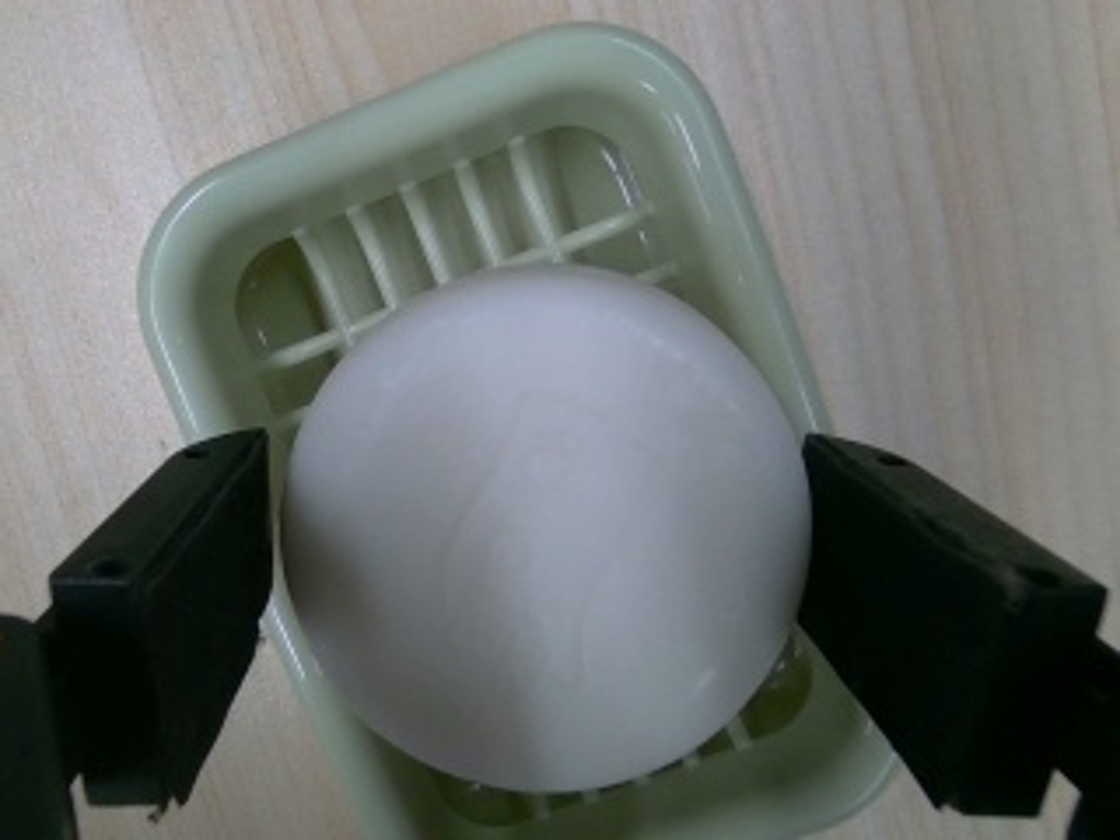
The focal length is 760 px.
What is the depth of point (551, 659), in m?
0.073
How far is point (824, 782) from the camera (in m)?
0.112
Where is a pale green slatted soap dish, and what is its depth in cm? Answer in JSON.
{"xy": [551, 155], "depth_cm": 12.7}
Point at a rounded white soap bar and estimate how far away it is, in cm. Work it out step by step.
Pixel: (544, 519)
Edge pixels: (544, 267), (544, 789)
Span in pixels = 789 - 267 = 522 px
Physical span: about 5.1 cm
Depth = focal length * physical span / span in pixels = 760 * 5.1 / 522 = 7.4 cm
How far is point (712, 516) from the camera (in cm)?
7.1
